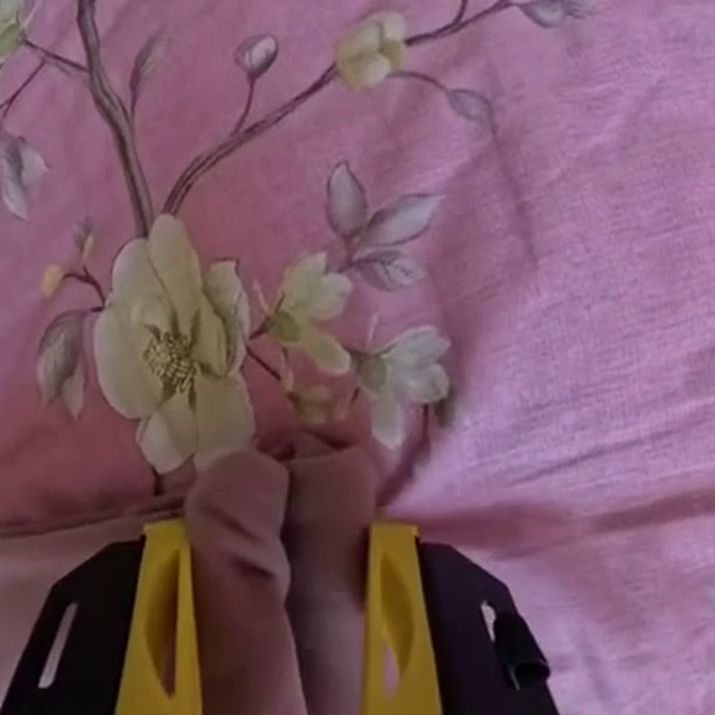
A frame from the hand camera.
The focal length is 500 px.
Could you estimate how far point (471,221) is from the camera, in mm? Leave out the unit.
151
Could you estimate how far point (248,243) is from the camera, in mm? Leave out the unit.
168
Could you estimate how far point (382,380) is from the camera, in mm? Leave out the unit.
159
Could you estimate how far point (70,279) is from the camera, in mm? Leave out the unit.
198
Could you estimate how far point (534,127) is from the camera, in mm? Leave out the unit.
147
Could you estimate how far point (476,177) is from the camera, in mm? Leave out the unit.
151
